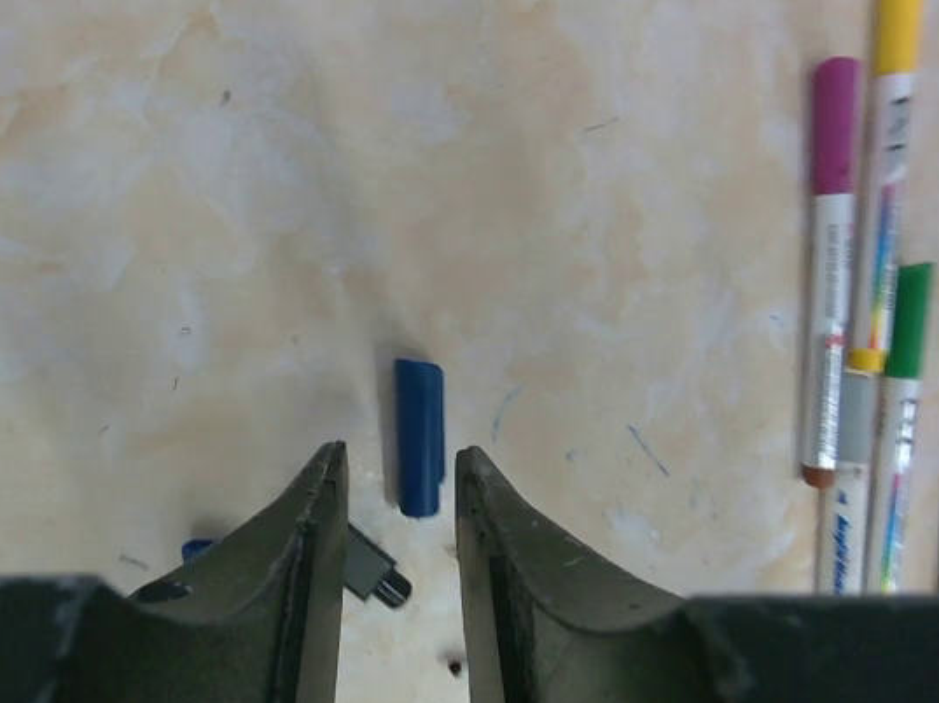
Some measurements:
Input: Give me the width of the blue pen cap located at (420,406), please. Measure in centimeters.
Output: That'd be about 1.2 cm.
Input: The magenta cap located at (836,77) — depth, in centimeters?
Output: Looks like 21.4 cm.
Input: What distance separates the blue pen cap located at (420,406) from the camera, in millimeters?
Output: Around 175 mm.
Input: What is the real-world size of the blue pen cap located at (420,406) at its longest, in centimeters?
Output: Roughly 4.1 cm.
